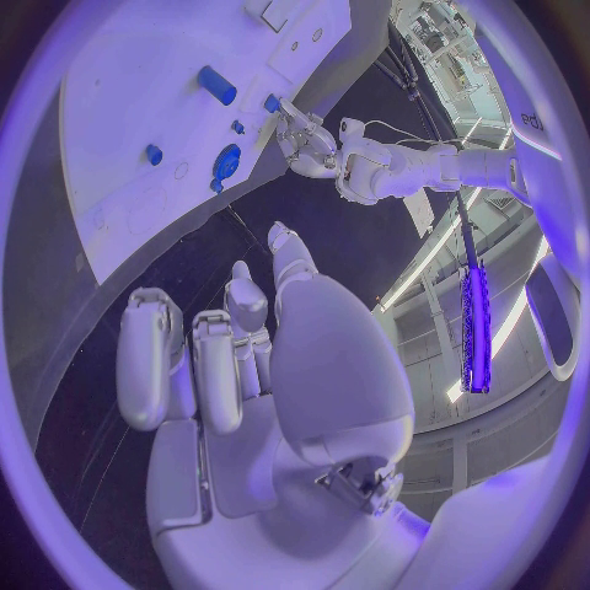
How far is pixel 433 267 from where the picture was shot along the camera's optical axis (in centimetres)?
237.3

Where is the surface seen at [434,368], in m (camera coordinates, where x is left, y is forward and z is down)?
(-2.261, 1.922, 0.916)

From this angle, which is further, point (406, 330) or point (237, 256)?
point (406, 330)

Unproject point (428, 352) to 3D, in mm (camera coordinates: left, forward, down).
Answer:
(-2249, 2089, 744)

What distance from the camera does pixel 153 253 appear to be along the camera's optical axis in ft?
0.804

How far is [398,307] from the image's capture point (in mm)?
2630

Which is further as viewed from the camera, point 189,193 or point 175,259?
point 175,259

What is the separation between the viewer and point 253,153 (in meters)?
0.341

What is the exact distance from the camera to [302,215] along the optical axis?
1.058 meters

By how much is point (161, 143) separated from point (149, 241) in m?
0.145

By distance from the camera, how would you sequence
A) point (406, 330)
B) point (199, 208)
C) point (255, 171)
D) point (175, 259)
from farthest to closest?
point (406, 330), point (175, 259), point (255, 171), point (199, 208)

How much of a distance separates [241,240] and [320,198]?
1.936ft

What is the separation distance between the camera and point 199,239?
94.5 cm

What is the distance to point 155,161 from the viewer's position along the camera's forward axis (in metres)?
0.110

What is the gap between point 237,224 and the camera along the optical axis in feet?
3.768

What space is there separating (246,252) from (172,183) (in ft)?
3.200

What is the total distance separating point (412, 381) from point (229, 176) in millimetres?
3047
